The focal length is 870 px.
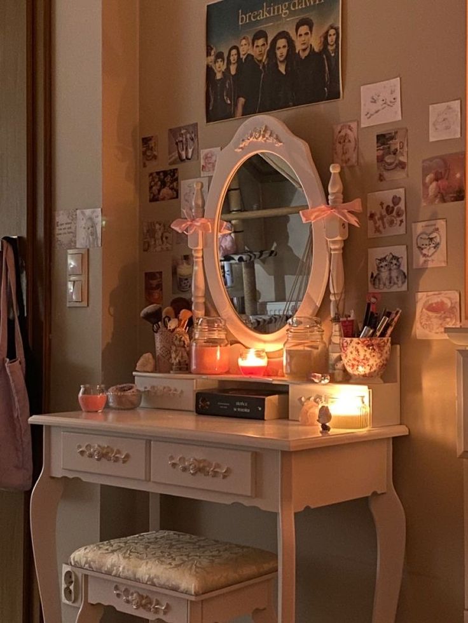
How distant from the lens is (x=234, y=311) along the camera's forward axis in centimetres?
245

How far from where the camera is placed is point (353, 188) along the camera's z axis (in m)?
2.24

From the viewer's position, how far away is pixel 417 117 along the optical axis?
2125 millimetres

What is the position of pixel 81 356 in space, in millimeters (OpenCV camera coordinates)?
(-469, 139, 2672)

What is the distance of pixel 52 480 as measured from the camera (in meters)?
2.32

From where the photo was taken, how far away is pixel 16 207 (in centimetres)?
278

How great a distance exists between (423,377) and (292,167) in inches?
25.8

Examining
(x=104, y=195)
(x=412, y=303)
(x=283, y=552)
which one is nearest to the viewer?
(x=283, y=552)

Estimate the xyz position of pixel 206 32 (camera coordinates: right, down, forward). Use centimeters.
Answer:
(-8, -83, 257)

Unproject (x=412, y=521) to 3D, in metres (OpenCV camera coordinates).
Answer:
(0.44, 0.51, 2.12)

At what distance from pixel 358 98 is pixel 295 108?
0.65 feet

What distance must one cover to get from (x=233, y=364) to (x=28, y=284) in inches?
29.8

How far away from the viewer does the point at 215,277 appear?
2.48 metres

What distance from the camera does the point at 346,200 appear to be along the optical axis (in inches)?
89.0

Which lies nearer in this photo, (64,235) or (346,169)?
(346,169)

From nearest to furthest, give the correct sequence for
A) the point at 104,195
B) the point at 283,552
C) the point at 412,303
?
1. the point at 283,552
2. the point at 412,303
3. the point at 104,195

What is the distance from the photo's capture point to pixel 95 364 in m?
2.63

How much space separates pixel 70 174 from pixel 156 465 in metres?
1.08

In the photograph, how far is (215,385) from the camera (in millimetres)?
2393

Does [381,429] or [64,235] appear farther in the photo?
[64,235]

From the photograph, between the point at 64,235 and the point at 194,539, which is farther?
the point at 64,235

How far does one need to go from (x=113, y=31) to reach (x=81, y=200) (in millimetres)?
531

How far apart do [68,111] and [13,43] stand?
1.06 ft
